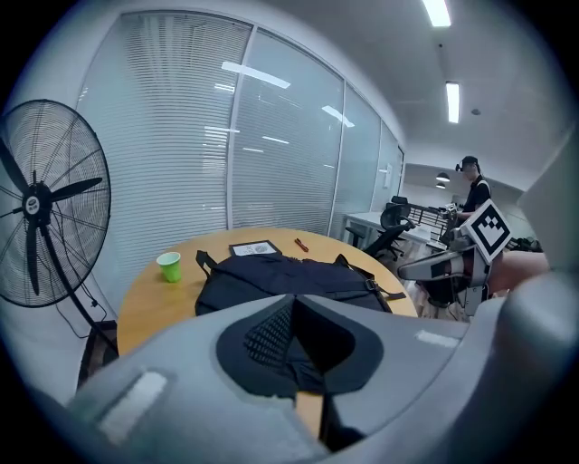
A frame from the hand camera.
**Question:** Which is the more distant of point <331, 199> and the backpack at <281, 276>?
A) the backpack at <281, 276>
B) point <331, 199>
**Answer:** B)

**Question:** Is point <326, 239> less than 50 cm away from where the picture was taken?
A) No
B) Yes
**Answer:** A)

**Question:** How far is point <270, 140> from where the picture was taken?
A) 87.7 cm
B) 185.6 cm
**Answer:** A)

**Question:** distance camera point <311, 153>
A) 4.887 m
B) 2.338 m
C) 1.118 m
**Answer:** C)

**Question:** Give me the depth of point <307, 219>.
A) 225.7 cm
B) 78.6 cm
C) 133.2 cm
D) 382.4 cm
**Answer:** C)

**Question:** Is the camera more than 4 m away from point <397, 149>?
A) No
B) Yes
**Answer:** A)

